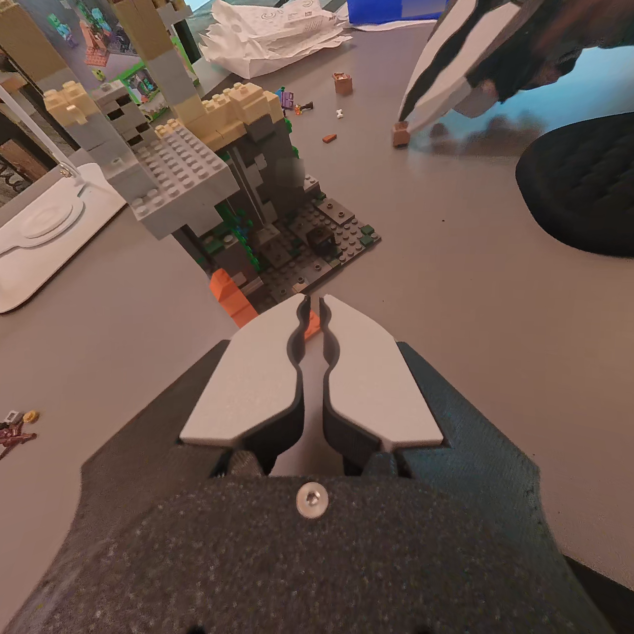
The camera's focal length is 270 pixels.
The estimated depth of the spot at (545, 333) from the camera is 15.3 centimeters.
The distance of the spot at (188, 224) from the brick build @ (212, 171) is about 2.8 centimeters.
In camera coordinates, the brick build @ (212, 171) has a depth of 12.7 centimeters.
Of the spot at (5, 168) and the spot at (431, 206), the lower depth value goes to the spot at (431, 206).
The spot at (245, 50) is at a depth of 38.3 centimeters.
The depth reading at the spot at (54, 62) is 11.7 centimeters.
